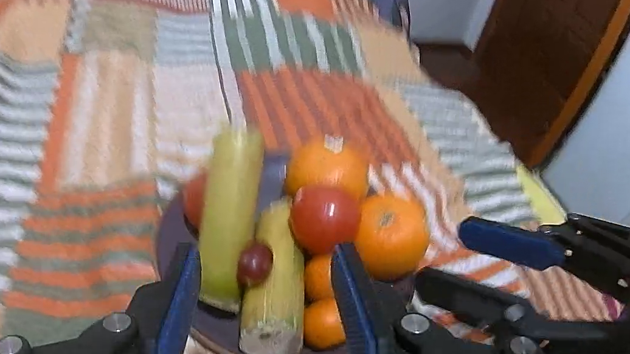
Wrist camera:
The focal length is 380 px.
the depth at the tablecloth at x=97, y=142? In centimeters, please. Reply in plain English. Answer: Close to 31.7 cm.
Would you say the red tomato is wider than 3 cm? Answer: yes
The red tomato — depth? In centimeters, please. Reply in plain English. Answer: Looks like 22.8 cm.
